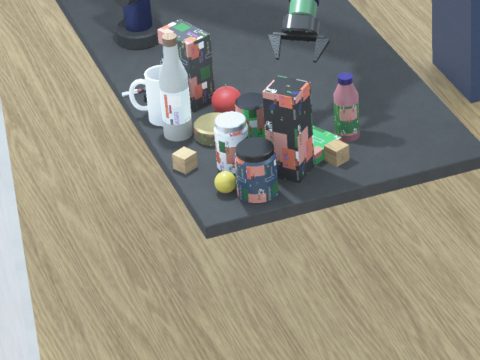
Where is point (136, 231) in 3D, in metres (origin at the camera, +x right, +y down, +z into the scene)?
(-0.290, 0.144, 5.272)

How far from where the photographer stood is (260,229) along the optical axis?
524.0 centimetres

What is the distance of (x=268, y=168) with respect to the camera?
364.2 cm

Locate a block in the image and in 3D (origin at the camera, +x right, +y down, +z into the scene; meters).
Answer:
(184,160), at (-0.110, -0.040, 3.773)

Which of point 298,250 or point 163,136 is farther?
point 298,250

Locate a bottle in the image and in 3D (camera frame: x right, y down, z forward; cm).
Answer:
(174, 92), at (-13.3, -17.8, 383.5)

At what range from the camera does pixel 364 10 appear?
628.9 cm

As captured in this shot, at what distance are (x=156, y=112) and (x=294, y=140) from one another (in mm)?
383

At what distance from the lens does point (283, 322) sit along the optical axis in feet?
16.01

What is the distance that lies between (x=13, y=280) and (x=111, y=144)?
6.908ft

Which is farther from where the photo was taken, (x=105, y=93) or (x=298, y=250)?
(x=105, y=93)

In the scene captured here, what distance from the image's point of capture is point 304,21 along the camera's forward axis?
3.84 m

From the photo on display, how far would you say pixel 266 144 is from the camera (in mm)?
3656

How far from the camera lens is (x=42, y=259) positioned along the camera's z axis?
5.19m

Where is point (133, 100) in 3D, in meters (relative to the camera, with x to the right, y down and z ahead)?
(-0.224, -0.166, 3.955)

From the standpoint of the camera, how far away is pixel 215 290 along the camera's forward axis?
16.449ft

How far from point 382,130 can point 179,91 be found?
1.401 ft

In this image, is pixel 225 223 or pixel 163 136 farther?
pixel 163 136

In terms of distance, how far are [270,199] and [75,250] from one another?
5.333ft
